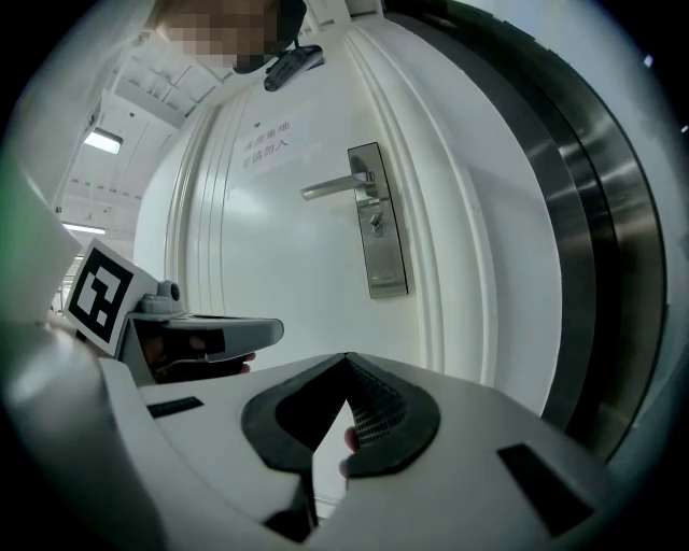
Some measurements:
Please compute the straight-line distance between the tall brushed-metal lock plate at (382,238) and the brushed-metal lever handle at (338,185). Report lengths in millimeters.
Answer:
The distance is about 123 millimeters.
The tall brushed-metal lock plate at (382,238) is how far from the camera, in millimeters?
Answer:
The tall brushed-metal lock plate at (382,238) sits about 294 millimeters away.
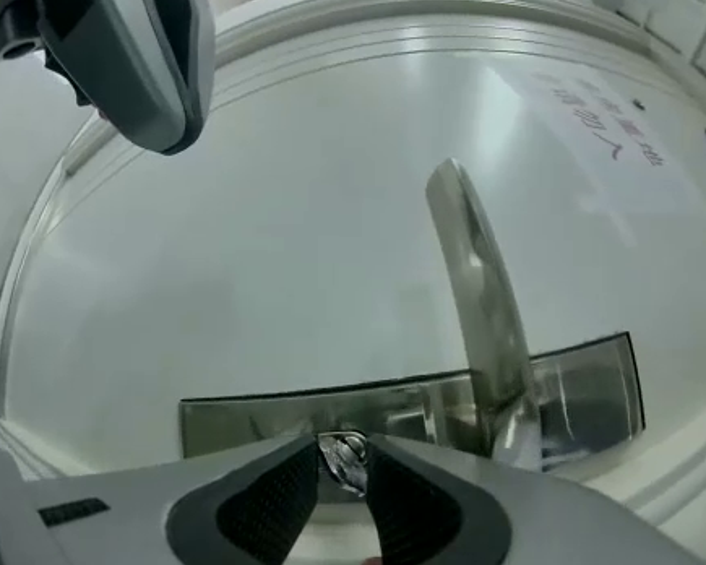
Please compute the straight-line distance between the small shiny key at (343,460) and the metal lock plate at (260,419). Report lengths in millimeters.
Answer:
The distance is about 60 millimeters.
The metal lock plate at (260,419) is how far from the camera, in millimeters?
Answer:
The metal lock plate at (260,419) sits about 138 millimeters away.
